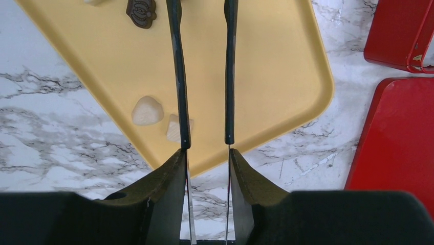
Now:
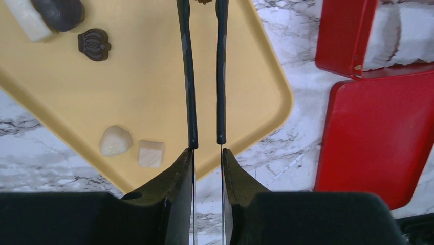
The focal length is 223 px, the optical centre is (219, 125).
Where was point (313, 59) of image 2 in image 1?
[362, 50]
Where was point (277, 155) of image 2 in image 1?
[308, 150]
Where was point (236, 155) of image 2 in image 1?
[265, 142]
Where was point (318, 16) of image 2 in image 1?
[375, 1]
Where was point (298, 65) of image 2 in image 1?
[344, 54]
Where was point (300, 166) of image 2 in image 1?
[330, 165]
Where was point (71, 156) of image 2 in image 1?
[105, 122]
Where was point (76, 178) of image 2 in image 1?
[107, 144]
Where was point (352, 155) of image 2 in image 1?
[391, 163]
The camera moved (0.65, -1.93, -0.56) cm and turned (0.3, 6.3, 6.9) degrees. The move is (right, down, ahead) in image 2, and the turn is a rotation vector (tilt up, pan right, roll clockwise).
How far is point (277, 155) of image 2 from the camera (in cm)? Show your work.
Same point in image 1: (308, 150)
Lens distortion: small
Corrected for the turn = (308, 150) rotated by (-0.3, -6.3, -6.9) degrees = (283, 141)
Parallax in y = 141 - 155 = -14 px
Pixels from centre = 141 - 125 = 16 px
Depth = (focal length * move down - pixels from centre * move ahead) / parallax = (223 * (-1.93) - 16 * (-0.56)) / (-14) = (-430.39 - (-8.96)) / (-14) = -421.43 / (-14) = 30.1 cm
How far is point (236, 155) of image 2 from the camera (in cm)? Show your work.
Same point in image 1: (265, 142)
Lens distortion: small
Corrected for the turn = (265, 142) rotated by (-0.3, -6.3, -6.9) degrees = (242, 139)
Parallax in y = 139 - 155 = -16 px
Pixels from centre = 139 - 125 = 14 px
Depth = (focal length * move down - pixels from centre * move ahead) / parallax = (223 * (-1.93) - 14 * (-0.56)) / (-16) = (-430.39 - (-7.84)) / (-16) = -422.55 / (-16) = 26.4 cm
